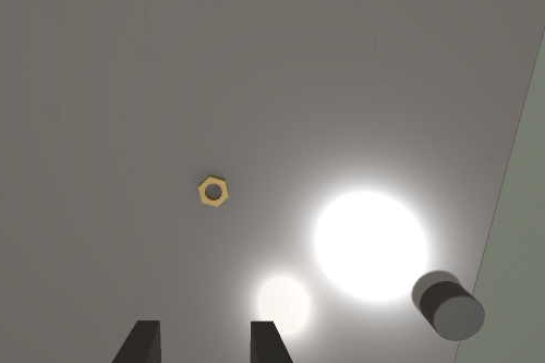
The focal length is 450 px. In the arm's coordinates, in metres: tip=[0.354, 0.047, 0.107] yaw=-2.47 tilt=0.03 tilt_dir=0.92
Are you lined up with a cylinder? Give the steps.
Cylinder: pixel (451, 311)
Spot straight below the gripper: (220, 183)
Offset right in the picture: about 0.163 m
Offset up in the picture: about -0.085 m
Picture right, in the arm's axes = (cos(yaw), sin(yaw)) = (cos(-2.47), sin(-2.47)) = (-0.783, -0.622)
Picture up, in the arm's axes = (-sin(yaw), cos(yaw)) = (0.622, -0.783)
Move = offset right * picture right + offset up * picture up = 0.163 * (-0.783, -0.622) + (-0.085) * (0.622, -0.783) = (-0.180, -0.035) m
Goal = tip + move = (0.354, 0.047) + (-0.180, -0.035) = (0.174, 0.012) m
Length of the move = sqrt((-0.180)^2 + (-0.035)^2) = 0.183 m
Lined up (within 0.02 m)? 0.183 >= 0.02, so no
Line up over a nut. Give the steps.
Nut: pixel (217, 198)
Spot straight below the gripper: (220, 183)
Offset right in the picture: about -0.002 m
Offset up in the picture: about -0.009 m
Picture right, in the arm's axes = (cos(yaw), sin(yaw)) = (cos(-2.47), sin(-2.47)) = (-0.783, -0.622)
Picture up, in the arm's axes = (-sin(yaw), cos(yaw)) = (0.622, -0.783)
Move = offset right * picture right + offset up * picture up = -0.002 * (-0.783, -0.622) + (-0.009) * (0.622, -0.783) = (-0.004, 0.008) m
Goal = tip + move = (0.354, 0.047) + (-0.004, 0.008) = (0.350, 0.055) m
Length of the move = sqrt((-0.004)^2 + 0.008^2) = 0.009 m
Lined up to begin with (within 0.02 m)? 0.009 < 0.02, so yes
